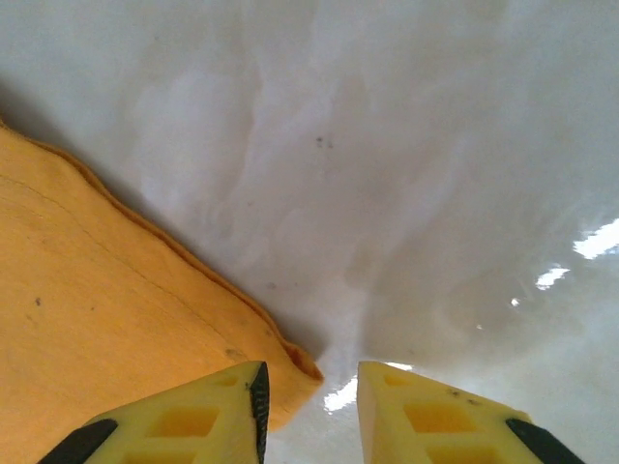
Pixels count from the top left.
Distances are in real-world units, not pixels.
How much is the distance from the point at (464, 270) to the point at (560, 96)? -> 0.039 meters.
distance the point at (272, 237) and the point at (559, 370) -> 0.075 meters.
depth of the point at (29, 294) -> 0.121 meters.
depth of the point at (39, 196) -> 0.104 meters.
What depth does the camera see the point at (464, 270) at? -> 0.086 meters.
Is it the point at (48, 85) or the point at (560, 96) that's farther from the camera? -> The point at (48, 85).
